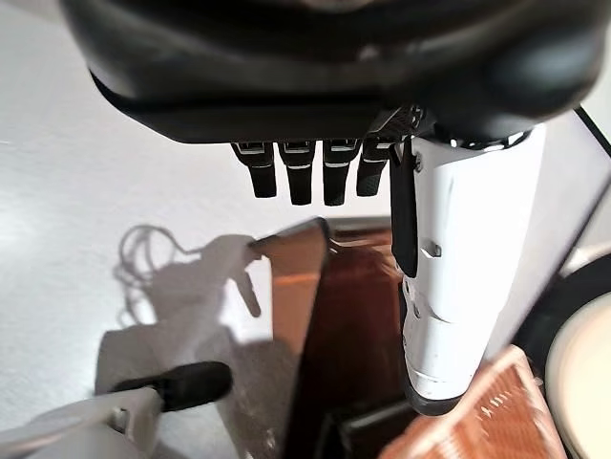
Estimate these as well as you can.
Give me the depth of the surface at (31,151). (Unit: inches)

Approximately 19.3 inches

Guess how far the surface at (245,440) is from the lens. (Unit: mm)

Approximately 505 millimeters

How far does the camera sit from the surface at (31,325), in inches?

Approximately 17.2 inches

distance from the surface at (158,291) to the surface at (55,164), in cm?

Approximately 25.9 centimeters

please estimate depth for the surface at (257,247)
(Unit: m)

Approximately 0.596 meters

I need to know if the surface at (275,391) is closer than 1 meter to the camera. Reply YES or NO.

YES

